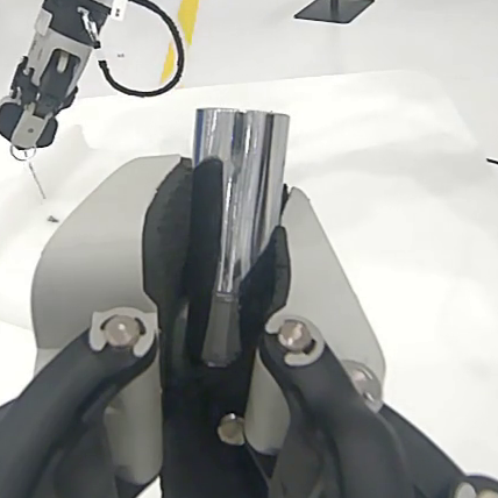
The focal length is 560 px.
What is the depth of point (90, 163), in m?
0.666
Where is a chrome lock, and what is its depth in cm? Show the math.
Pixel: (234, 208)
Opposite edges: (230, 363), (242, 110)
Apparent size = √((242 - 230)² + (363 - 110)²) = 253 px
True size ≈ 5.2 cm
Distance = focal length · true size / apparent size = 560 · 5.2 / 253 = 11.5 cm
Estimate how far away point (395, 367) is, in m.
0.411
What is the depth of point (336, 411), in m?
0.080
